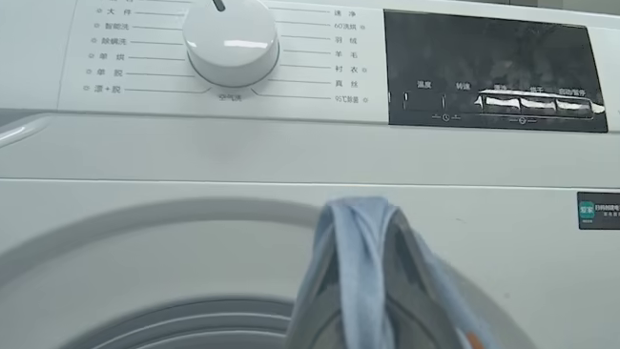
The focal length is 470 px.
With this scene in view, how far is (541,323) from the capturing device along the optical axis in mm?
278

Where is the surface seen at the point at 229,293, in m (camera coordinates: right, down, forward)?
(-0.046, 0.070, 0.287)

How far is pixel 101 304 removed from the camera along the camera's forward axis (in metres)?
0.284

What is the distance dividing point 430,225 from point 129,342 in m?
0.186

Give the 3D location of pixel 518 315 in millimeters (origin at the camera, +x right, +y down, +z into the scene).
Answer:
(130, 89, 278)

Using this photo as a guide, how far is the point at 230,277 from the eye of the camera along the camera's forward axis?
0.940 feet

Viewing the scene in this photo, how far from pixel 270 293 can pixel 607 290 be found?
0.217 m

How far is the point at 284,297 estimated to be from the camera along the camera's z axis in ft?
0.945

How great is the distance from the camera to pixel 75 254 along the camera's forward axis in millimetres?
283

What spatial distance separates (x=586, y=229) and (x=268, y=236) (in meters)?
0.204

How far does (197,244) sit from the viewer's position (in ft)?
0.936

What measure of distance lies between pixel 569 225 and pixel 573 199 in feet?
0.056

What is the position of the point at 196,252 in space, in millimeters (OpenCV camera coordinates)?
(-65, 45, 285)

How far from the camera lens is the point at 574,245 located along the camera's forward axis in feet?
0.926

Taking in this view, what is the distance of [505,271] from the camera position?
0.279 m

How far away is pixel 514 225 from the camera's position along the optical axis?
28.1cm

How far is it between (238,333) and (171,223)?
0.075 metres
